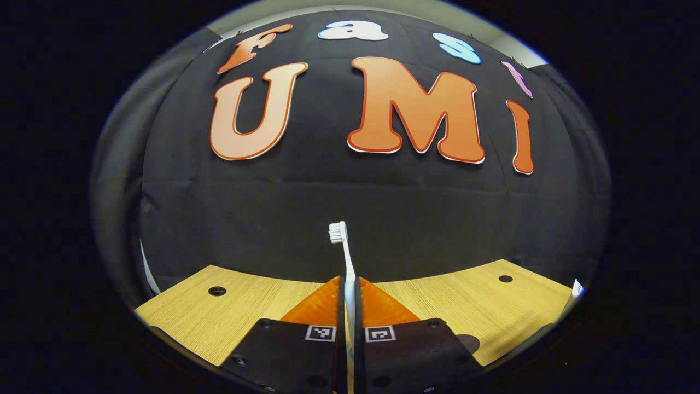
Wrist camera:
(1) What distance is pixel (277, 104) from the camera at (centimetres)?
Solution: I'd say 35 centimeters.
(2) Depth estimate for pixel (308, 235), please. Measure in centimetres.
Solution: Somewhere near 43 centimeters.
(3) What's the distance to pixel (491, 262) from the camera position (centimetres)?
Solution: 47 centimeters or so.
